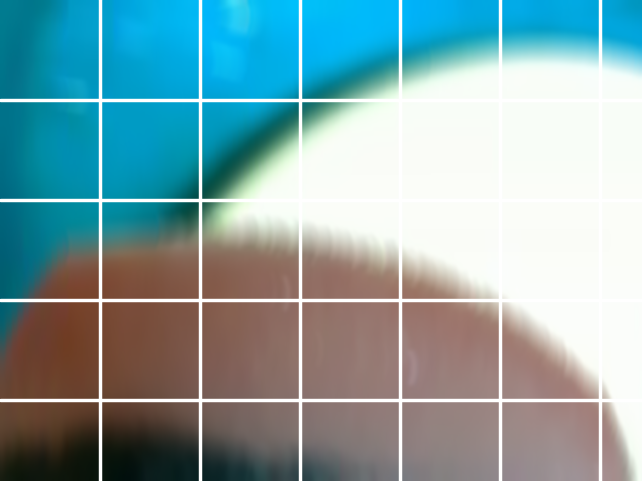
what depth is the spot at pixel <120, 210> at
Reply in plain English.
Along the camera's viewing axis, the spot at pixel <120, 210> is 19.8 cm out.
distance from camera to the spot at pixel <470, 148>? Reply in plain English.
From where the picture was taken, the spot at pixel <470, 148> is about 20.5 cm away.
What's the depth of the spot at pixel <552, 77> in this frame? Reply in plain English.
Seen from the camera, the spot at pixel <552, 77> lies at a depth of 20.9 cm.
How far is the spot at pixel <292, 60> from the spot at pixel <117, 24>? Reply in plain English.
A straight line from the spot at pixel <292, 60> to the spot at pixel <117, 24> would be 3.8 cm long.
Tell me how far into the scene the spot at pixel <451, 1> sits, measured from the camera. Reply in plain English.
The depth of the spot at pixel <451, 1> is 21.0 cm.
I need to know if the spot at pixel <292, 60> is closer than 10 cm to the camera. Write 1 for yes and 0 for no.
0
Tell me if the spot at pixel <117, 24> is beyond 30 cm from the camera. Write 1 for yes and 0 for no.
0
